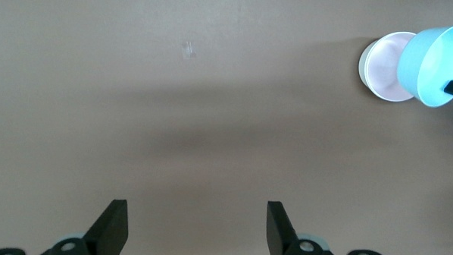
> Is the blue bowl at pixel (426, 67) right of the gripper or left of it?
right
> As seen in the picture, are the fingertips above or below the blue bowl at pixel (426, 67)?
below
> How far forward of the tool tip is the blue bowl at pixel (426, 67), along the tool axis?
10.5 inches
